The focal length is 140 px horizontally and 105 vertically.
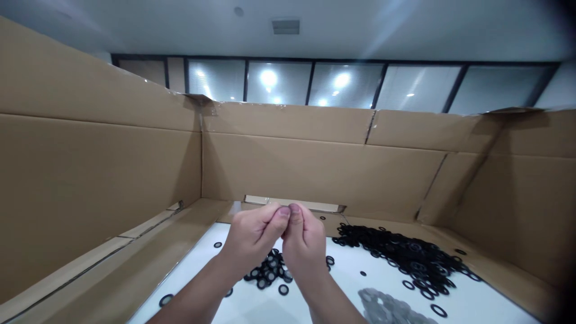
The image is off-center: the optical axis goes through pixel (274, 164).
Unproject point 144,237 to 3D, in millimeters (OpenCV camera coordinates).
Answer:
(-423, 315, 460)

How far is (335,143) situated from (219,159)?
0.539 meters

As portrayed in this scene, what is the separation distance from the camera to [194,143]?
2.103 feet

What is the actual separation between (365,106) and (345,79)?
0.781 metres

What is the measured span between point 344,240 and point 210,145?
75.5 centimetres

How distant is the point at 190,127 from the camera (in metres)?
0.588

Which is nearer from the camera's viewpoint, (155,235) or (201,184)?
(155,235)

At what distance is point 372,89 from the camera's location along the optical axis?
2199 millimetres

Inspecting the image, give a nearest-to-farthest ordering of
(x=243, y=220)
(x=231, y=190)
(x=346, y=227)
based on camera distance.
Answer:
(x=243, y=220) < (x=346, y=227) < (x=231, y=190)

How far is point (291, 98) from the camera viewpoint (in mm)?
2635

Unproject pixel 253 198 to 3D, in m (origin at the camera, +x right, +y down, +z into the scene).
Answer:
(-0.116, 0.239, 0.749)

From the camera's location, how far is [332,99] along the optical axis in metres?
3.109

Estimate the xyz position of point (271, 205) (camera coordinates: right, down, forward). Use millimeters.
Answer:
(-5, 66, 175)

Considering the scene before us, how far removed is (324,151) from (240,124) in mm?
400

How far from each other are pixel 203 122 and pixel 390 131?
0.800 m

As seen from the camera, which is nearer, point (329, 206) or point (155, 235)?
point (155, 235)

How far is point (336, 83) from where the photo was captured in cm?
285.3

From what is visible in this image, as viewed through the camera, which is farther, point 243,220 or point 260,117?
point 260,117

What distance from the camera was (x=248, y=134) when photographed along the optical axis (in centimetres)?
62.3

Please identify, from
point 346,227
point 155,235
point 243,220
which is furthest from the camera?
point 346,227

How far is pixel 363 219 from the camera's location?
0.668 meters

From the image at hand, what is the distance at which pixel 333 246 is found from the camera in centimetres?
48.6

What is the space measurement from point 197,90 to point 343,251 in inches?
143.83
